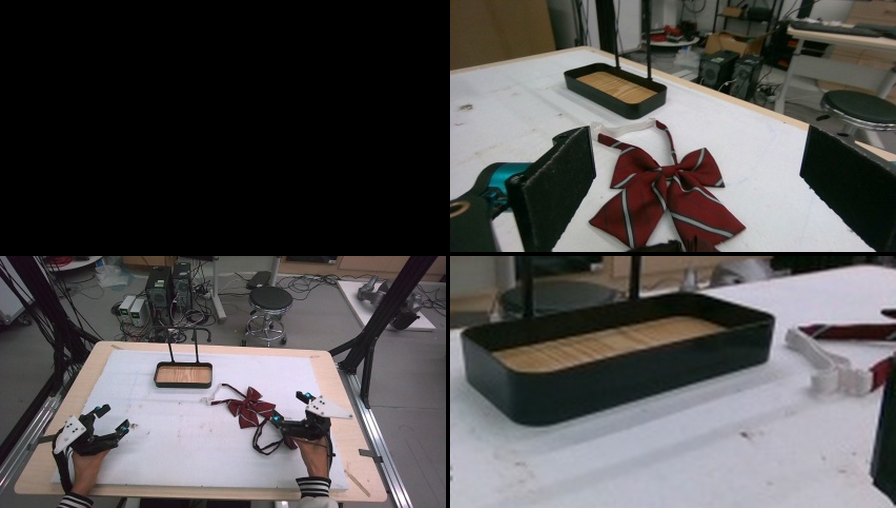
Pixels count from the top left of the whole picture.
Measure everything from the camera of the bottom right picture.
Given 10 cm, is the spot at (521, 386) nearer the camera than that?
No

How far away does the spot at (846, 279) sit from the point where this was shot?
65.5 cm

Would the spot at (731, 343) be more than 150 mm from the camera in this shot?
Yes

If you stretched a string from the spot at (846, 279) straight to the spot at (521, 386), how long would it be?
48.7 cm

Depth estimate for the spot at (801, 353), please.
41.2 cm

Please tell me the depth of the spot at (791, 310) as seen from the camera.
52.2 cm

